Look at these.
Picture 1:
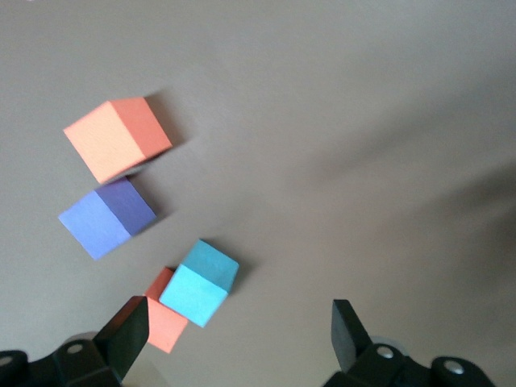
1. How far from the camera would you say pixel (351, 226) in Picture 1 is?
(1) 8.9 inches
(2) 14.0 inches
2
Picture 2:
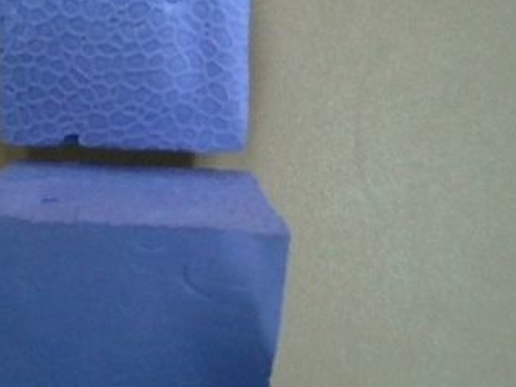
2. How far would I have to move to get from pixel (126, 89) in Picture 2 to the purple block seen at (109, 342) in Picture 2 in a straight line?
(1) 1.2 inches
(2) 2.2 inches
2
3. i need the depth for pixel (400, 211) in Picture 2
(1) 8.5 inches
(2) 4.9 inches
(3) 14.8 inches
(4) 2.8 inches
1
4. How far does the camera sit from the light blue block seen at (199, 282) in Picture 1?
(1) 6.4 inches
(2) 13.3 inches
2
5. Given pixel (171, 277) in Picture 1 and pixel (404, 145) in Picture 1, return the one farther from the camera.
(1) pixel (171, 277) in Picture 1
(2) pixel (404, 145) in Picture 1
1
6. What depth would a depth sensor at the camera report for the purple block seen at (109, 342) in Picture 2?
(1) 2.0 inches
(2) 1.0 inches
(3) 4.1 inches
3
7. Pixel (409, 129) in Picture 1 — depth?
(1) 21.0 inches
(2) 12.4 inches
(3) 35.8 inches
2
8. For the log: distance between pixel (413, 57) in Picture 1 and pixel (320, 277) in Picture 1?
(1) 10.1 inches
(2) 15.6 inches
1
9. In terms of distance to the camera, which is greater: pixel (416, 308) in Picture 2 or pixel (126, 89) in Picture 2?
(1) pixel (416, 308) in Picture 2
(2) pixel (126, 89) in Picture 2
1
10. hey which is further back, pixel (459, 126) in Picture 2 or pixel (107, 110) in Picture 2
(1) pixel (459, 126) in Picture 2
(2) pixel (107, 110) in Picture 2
1
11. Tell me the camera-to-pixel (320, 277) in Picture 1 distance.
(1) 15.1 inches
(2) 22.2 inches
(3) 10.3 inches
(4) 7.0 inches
1
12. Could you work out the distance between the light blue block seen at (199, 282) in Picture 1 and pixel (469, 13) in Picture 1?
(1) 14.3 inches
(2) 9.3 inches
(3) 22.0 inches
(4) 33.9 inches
1
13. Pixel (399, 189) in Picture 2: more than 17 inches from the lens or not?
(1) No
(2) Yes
1
